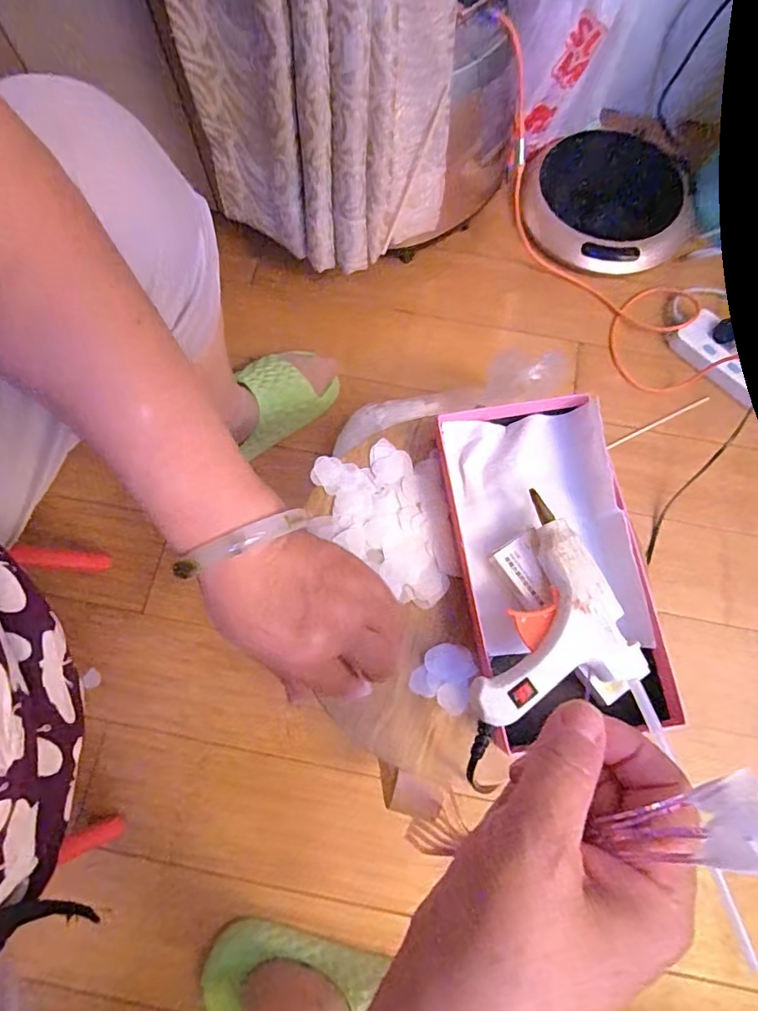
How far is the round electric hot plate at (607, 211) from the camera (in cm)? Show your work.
Edges: (521, 205), (692, 205)
Real size ≈ 26.9 cm
Apparent size = 692 - 521 = 171 px
Focal length ≈ 510 px
Depth = focal length × real size / apparent size = 510 × 26.9 / 171 = 80.2 cm
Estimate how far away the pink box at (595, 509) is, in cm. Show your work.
Edges: (591, 397), (664, 726)
Real size ≈ 22.7 cm
Apparent size = √((664 - 591)² + (726 - 397)²) = 337 px
Depth = focal length × real size / apparent size = 510 × 22.7 / 337 = 34.4 cm
